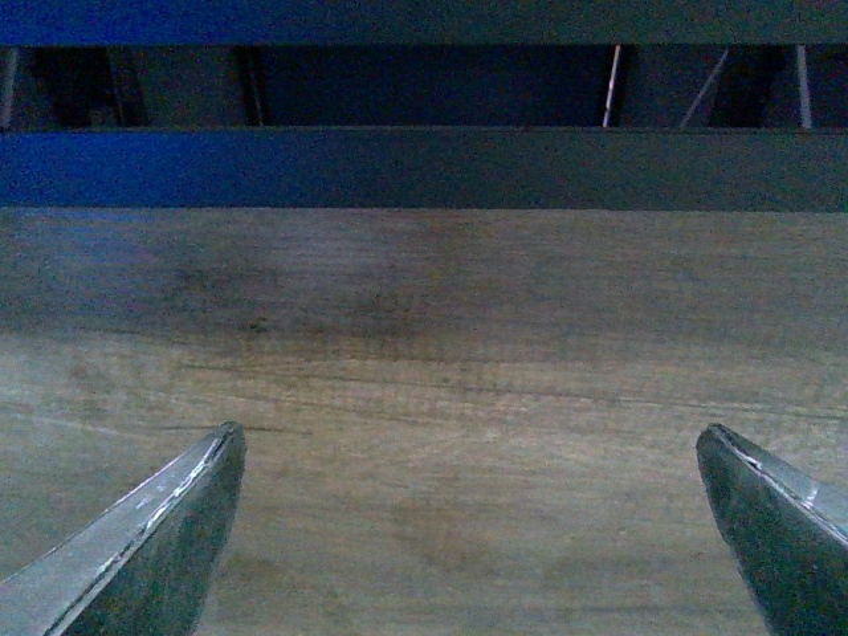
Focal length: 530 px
aim check on the wood-grain board seen at column 424, row 331, tolerance 4 cm
(Y/N) Answer: N
Would the gripper still be short of the wood-grain board seen at column 424, row 331 after advancing 20 cm in the direction it points? (Y/N) Answer: N
